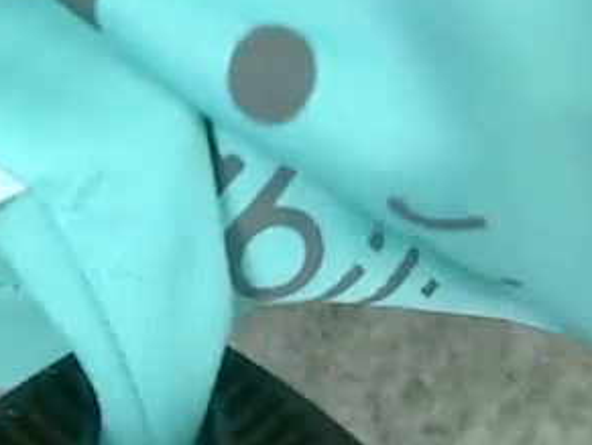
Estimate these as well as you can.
Relative to the camera, the spot at pixel (186, 405) sits at a depth of 12.1 cm.
Relative to the camera, the spot at pixel (143, 232) sits at a depth of 11.5 cm.
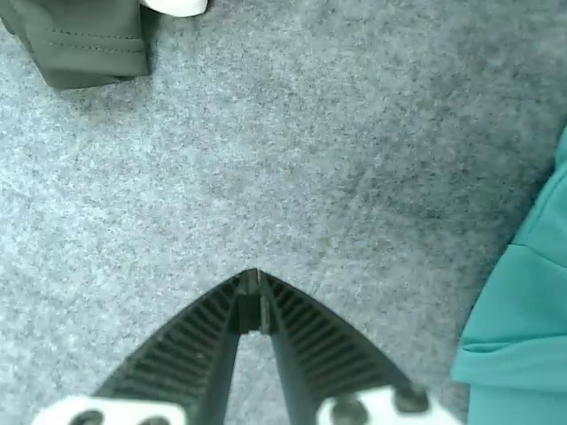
Relative to the camera, the dark green garment seen at (84, 41) sits at a depth of 18.7 cm.
Relative to the camera, the spot at pixel (333, 245) sits at a depth of 21.2 cm.
